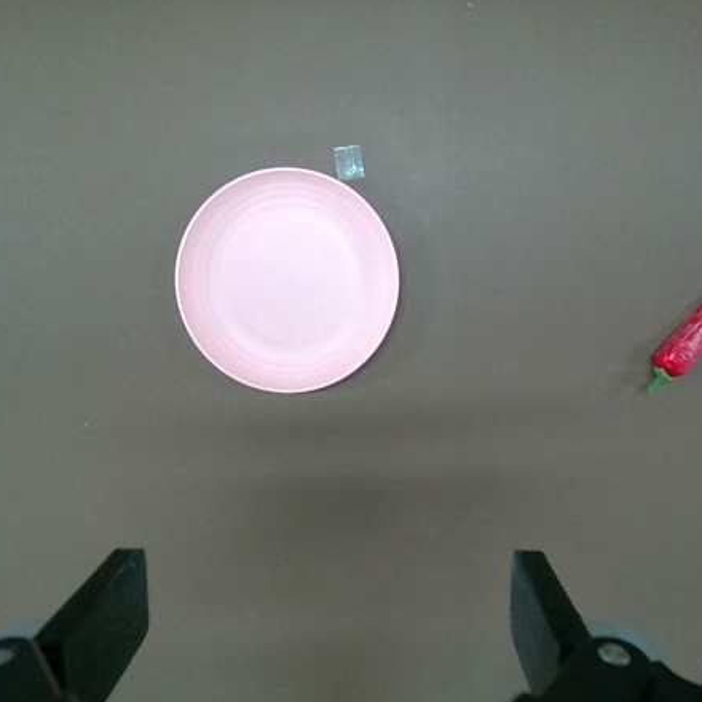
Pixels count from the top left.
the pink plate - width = 7.6 in
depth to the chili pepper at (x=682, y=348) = 21.2 in
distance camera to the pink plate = 21.9 in
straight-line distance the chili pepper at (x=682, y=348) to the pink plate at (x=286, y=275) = 14.0 in
